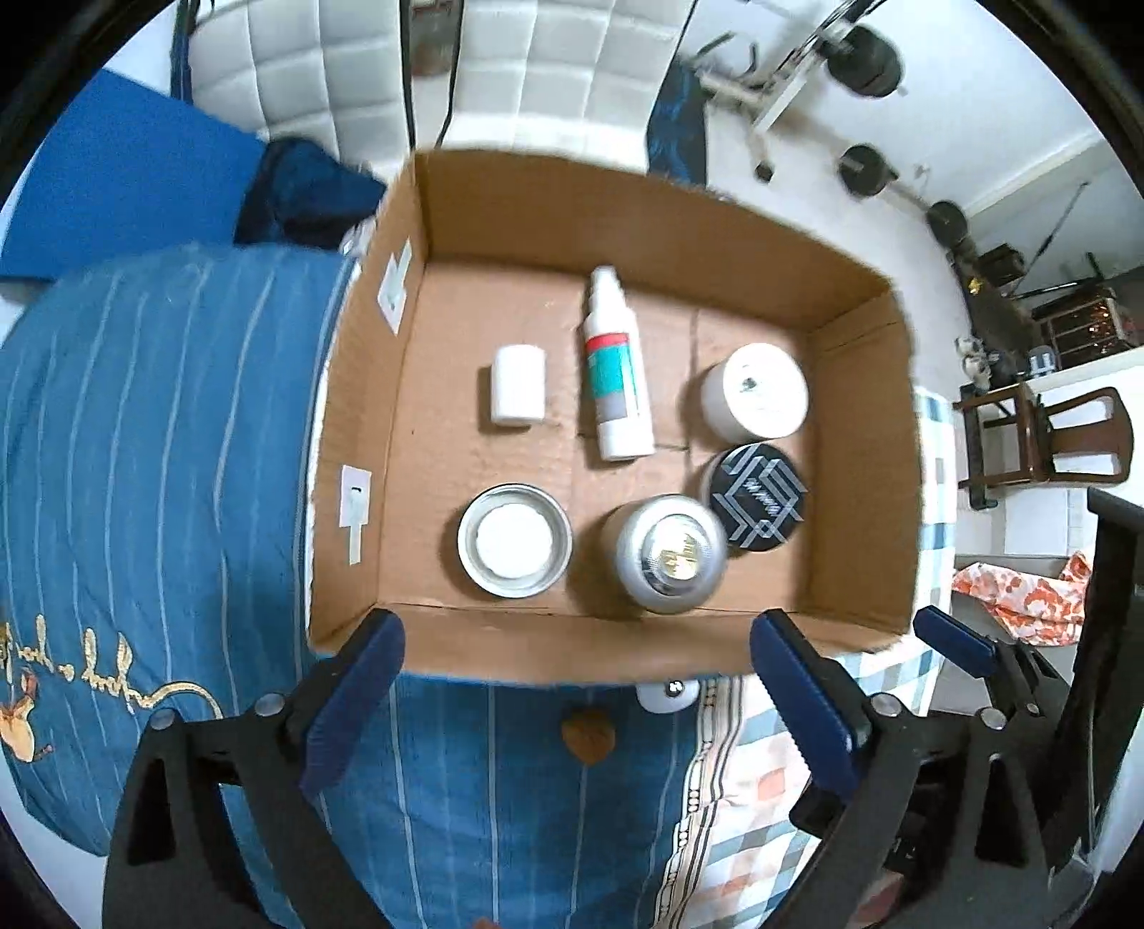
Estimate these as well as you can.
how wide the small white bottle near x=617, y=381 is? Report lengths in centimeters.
about 3.4 centimeters

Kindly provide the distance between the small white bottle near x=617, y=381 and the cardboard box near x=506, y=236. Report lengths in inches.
about 4.8 inches

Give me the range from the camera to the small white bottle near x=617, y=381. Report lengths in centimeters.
about 26.8 centimeters

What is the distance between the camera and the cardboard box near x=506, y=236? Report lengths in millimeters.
about 250 millimeters

